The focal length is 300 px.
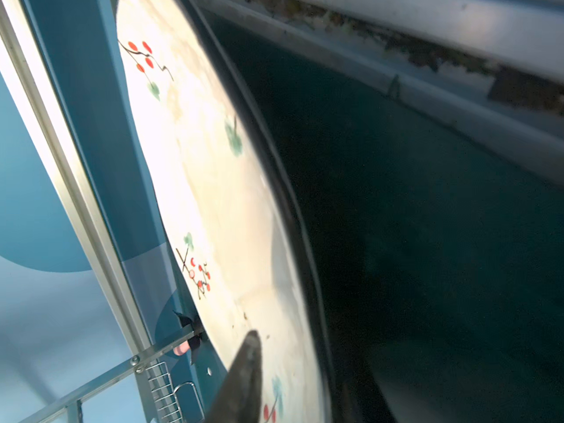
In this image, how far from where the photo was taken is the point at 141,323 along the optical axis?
520 millimetres

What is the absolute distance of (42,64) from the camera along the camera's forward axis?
24.7 cm

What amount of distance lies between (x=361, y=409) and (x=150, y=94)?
0.167 meters

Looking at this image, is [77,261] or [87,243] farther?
[77,261]

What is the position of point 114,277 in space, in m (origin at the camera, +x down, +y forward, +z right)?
(0.082, 0.430, -0.231)

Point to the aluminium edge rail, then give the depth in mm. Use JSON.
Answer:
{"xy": [460, 23], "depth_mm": 45}

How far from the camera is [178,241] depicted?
22.3cm

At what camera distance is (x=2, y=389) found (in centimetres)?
50.7

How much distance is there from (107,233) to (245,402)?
0.377 meters

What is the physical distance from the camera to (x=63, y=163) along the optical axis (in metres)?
0.312

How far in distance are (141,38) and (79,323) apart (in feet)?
1.690

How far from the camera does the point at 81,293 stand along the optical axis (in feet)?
1.543

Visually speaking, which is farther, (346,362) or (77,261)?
(77,261)

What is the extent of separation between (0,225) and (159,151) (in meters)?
0.290

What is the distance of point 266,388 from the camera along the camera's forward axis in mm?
75

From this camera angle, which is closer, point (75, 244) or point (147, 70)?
point (147, 70)

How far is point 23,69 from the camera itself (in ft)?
0.808

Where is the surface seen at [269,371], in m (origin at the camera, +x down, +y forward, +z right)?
(0.037, 0.080, -0.003)
